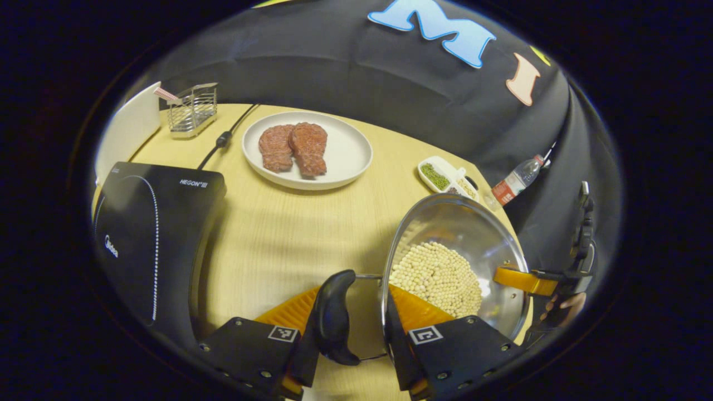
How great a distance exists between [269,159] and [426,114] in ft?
1.601

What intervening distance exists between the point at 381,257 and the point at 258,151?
0.800 ft

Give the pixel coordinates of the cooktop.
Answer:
(150, 234)

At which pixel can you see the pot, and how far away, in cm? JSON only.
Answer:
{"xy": [454, 262], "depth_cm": 22.8}

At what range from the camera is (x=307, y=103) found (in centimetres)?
41.2

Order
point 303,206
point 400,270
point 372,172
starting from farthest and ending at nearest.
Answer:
point 372,172 > point 303,206 > point 400,270

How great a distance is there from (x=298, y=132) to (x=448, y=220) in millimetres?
275

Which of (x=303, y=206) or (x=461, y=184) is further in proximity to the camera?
(x=461, y=184)

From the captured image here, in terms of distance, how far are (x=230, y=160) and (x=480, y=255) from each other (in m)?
0.436

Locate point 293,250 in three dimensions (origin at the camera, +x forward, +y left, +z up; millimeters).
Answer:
(176, 66, -56)

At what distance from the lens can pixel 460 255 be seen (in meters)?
0.240

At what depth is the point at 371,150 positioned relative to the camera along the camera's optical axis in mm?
298

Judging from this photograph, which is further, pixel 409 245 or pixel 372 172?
pixel 372 172

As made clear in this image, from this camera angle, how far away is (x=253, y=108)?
12.90 inches

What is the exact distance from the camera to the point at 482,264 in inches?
9.01

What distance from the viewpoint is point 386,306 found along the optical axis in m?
0.097

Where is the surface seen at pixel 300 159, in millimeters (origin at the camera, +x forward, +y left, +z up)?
(234, 78, 72)

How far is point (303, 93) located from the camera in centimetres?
38.3

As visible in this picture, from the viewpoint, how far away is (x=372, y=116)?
0.470 metres
